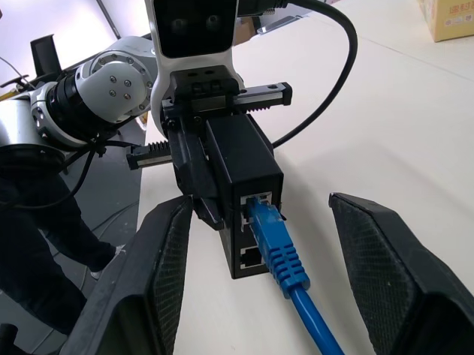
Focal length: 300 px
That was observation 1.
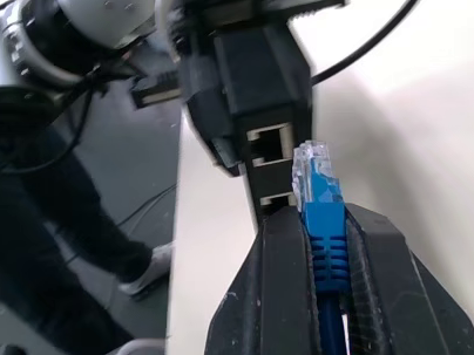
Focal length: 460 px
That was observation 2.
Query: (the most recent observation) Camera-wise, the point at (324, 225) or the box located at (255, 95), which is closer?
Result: the point at (324, 225)
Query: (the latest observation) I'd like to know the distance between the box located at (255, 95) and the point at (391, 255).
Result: 7.2 cm
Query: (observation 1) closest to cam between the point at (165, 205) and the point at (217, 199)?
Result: the point at (165, 205)
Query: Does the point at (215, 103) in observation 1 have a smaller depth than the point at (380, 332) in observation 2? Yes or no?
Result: no
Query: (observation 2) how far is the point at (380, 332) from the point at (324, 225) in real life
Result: 2.8 cm
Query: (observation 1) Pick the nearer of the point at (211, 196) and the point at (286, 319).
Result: the point at (211, 196)
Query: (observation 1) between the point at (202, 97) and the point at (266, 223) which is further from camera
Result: the point at (202, 97)
